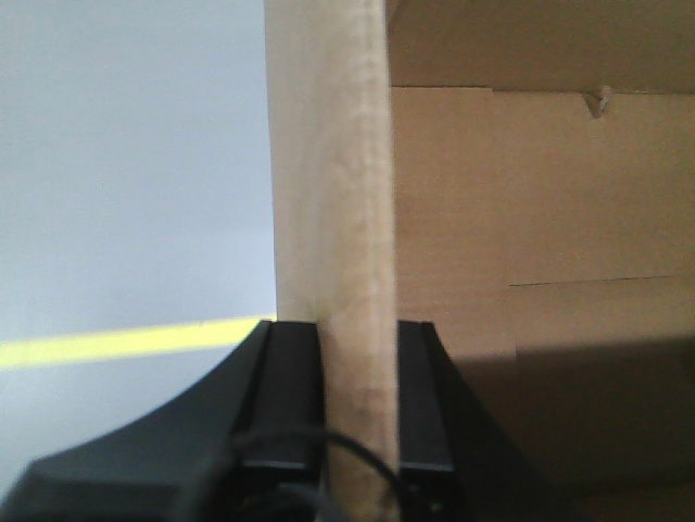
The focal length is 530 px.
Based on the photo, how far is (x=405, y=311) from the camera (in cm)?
33.2

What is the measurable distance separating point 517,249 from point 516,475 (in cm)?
30.5

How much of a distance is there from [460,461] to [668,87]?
420 mm

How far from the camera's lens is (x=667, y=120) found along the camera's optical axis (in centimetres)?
39.8

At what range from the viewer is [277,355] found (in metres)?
0.092

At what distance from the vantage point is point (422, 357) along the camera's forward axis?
92 millimetres

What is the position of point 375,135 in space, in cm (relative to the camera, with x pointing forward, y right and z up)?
(8.1, 0.6, 1.5)

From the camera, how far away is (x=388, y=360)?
7.7 cm

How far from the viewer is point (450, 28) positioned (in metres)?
0.289

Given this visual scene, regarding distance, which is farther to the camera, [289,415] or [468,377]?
[468,377]

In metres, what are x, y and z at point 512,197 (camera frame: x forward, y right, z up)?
(0.360, 0.117, 0.026)

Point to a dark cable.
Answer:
[356, 448]

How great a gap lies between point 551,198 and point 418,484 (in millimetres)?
334

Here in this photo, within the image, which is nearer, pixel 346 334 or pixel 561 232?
pixel 346 334

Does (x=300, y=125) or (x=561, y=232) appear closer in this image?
(x=300, y=125)

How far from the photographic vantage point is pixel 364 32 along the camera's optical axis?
8.4cm

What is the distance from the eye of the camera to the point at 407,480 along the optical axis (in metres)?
0.069
